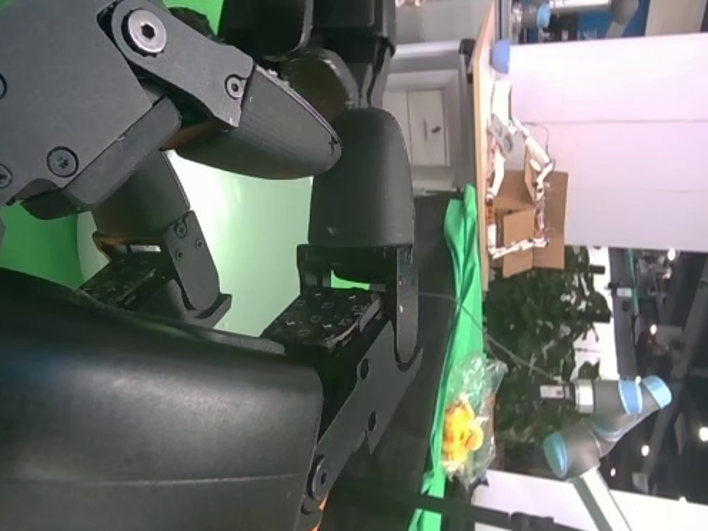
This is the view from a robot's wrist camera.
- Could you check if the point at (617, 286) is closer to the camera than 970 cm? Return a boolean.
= True
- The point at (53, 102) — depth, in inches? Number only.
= 3.5
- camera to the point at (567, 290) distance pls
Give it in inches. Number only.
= 172.1
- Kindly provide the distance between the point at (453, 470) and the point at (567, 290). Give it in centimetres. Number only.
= 359.6
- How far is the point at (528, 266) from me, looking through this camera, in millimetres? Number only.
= 2475
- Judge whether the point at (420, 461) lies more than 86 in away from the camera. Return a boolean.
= False
